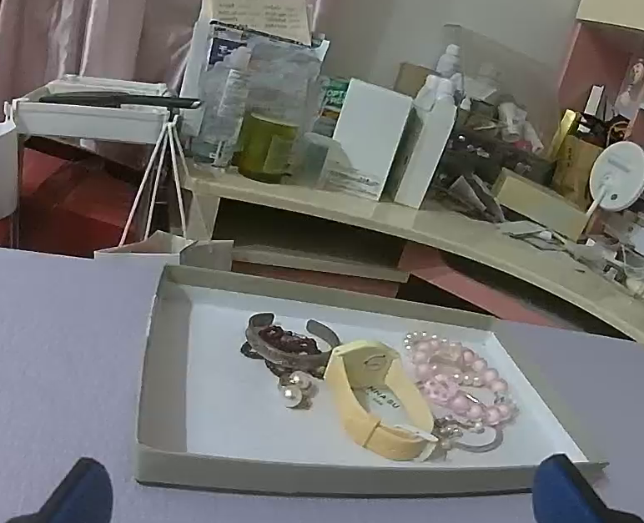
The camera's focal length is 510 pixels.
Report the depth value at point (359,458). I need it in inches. 10.9in.
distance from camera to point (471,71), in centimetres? 112.1cm.
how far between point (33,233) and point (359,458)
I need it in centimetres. 57.1cm.
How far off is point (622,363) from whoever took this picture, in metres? 0.520m.
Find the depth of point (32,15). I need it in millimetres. 801mm.
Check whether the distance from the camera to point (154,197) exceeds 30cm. Yes.
